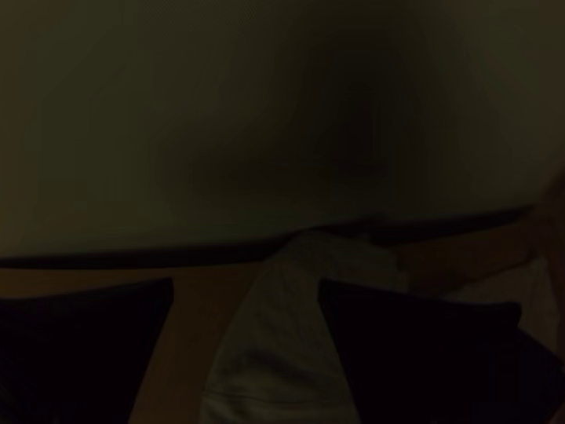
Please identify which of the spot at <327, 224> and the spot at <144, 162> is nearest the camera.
spot at <144, 162>
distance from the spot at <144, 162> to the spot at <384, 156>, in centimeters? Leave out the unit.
20.7
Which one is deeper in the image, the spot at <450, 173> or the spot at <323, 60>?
spot at <450, 173>
